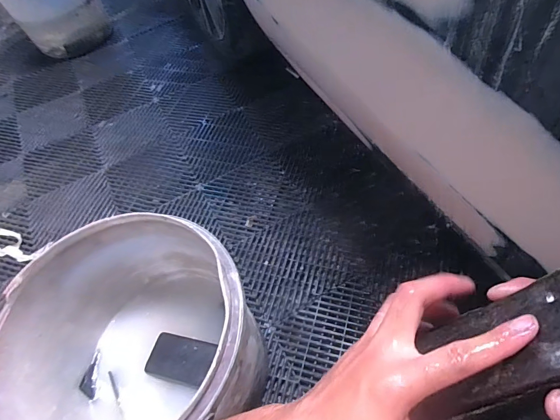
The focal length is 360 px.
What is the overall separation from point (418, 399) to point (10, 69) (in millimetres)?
1525

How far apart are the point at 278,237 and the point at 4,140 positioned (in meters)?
0.854

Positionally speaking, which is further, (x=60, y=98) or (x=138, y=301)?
(x=60, y=98)

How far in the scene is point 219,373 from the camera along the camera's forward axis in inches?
15.25

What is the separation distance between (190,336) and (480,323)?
1.553ft

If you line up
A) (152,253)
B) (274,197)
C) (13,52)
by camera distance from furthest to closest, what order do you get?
(13,52)
(274,197)
(152,253)

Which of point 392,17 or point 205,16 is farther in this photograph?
point 205,16

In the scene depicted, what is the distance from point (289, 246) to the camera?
79.5 cm

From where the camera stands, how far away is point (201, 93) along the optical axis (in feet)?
3.606

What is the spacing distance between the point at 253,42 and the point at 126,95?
455 mm

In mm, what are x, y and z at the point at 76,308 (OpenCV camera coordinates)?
(-300, 146, 563)

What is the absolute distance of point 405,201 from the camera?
802 mm

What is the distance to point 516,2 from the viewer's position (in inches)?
9.40

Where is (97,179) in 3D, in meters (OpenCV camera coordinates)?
(-0.471, -0.082, 0.972)

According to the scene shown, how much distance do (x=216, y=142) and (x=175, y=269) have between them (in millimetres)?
463

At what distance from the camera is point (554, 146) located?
0.901 ft

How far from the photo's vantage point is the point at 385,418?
0.685 ft

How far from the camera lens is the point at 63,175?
0.987m

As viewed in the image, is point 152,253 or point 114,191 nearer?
point 152,253

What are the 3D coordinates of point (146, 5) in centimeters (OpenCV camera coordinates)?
(-48.7, -75.7, 134.6)

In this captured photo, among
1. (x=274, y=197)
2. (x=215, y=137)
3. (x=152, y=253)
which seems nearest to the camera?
(x=152, y=253)

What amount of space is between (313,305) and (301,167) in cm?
34.8

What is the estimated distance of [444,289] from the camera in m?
0.251
